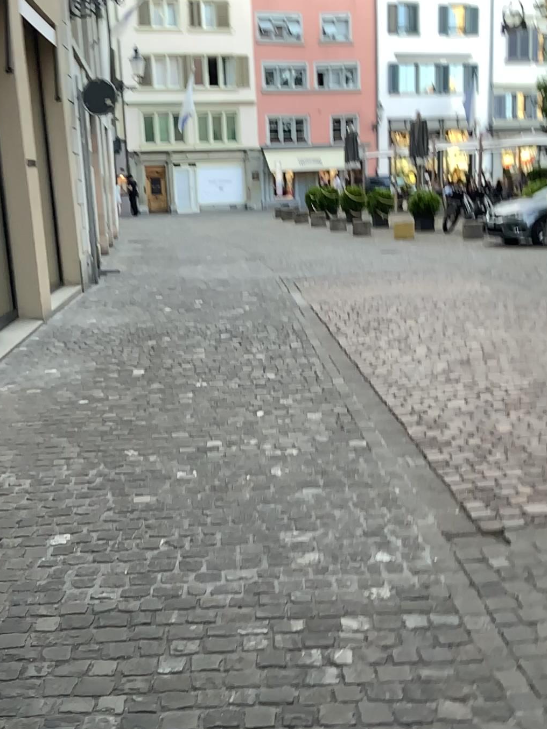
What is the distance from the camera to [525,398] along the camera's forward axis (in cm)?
491

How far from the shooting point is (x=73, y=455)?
4.47m

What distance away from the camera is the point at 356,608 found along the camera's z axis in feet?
9.17

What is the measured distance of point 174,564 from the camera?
3.16 metres

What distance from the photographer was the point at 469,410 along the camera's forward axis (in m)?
4.81

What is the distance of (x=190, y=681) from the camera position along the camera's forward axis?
2.39 meters

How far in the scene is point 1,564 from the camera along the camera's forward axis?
3207 mm

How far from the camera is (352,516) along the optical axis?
3598 millimetres

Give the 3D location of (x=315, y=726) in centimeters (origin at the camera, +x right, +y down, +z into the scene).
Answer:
(11, 91, 218)

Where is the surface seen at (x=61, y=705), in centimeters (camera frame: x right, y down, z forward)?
(-56, 90, 229)

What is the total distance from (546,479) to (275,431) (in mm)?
1481

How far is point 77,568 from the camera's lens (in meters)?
3.15

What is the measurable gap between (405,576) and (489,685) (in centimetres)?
70

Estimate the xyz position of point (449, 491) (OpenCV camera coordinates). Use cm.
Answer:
(79, 57, 387)
